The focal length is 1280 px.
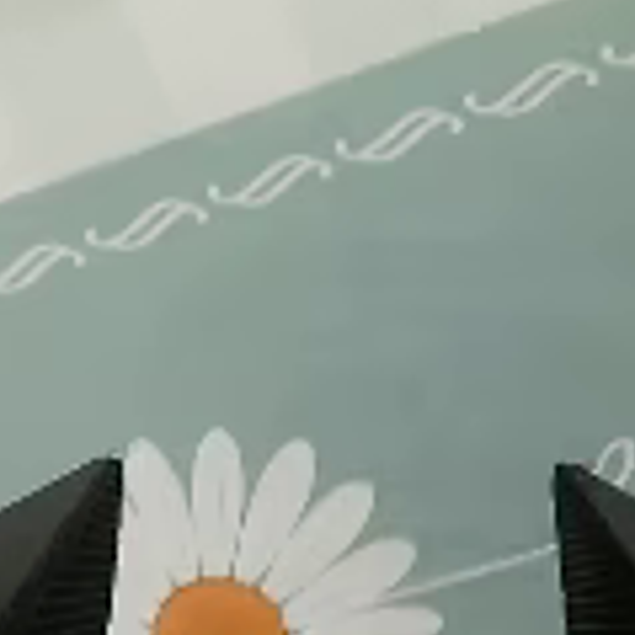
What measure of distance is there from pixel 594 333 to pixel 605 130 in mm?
53

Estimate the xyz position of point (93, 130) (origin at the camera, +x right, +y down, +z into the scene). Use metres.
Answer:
(-0.059, -0.049, 0.340)

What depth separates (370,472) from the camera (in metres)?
0.346

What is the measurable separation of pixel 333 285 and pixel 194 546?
8.3 cm

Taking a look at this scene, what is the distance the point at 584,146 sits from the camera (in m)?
0.325

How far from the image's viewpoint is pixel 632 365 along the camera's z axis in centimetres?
33.3

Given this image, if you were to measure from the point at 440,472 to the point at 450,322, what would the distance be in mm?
41

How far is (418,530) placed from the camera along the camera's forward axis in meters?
0.347

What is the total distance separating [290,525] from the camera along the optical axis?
0.351 metres

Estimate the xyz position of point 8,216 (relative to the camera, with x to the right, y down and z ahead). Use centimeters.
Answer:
(-8.3, -2.7, 34.7)

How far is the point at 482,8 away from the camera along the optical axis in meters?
0.322

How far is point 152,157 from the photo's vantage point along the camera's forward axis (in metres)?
0.340

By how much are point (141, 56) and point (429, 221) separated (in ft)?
0.284

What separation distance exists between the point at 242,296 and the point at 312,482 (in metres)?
0.054

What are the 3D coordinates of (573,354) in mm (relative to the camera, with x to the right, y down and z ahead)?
(67, 10, 334)

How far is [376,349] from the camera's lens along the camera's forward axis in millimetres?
340

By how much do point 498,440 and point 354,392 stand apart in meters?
0.040

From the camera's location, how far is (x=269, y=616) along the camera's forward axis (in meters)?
0.355
